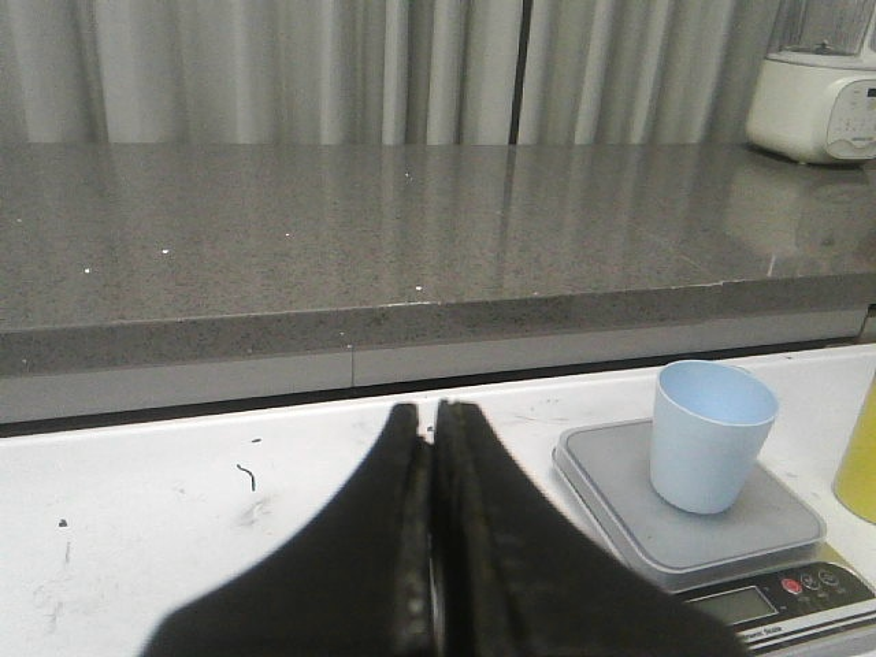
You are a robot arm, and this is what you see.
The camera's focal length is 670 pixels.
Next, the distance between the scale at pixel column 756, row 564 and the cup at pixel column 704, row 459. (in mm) 75 mm
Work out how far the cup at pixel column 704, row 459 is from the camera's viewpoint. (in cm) It's roughly 43.0 cm from the lens.
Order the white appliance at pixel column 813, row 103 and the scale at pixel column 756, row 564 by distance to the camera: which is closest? Going with the scale.
